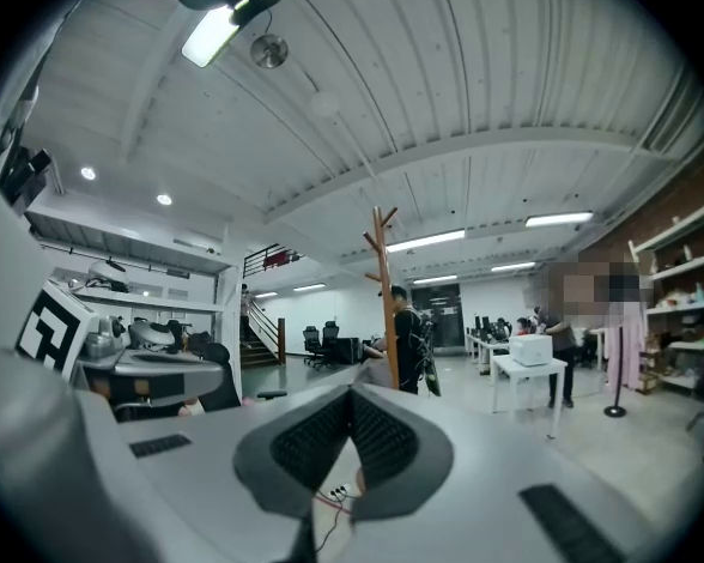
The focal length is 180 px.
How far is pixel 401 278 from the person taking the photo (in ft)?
16.330

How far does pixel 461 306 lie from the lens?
16.128 ft

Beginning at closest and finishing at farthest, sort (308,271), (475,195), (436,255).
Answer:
(475,195)
(436,255)
(308,271)

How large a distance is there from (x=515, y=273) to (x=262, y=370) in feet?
24.013

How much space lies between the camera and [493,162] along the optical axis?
1.466 metres

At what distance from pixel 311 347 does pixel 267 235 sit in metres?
3.224

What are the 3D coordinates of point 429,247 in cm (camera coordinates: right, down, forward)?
(161.5, -73.0, 359.6)

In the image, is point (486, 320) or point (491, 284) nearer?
point (486, 320)

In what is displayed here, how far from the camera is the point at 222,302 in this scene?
66.94 inches

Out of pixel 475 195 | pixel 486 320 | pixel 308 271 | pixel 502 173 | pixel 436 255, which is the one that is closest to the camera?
pixel 502 173

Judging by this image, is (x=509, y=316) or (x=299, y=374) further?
(x=509, y=316)

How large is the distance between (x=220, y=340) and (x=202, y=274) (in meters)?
0.757

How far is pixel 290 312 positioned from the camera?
5567mm

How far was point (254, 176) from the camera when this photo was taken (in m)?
1.715

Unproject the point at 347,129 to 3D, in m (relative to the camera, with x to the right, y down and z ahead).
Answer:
(-0.034, -1.197, 1.205)

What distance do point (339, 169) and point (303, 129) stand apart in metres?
0.564

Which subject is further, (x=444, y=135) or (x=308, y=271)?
(x=308, y=271)

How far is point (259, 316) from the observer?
499.3cm

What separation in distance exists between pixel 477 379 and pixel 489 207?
3142mm

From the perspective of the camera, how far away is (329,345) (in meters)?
4.287

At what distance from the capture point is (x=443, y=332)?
505.1 centimetres

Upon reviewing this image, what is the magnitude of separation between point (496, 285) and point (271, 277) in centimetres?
666.8

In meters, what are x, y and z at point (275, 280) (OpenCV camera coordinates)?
(-2.174, -0.034, 4.934)
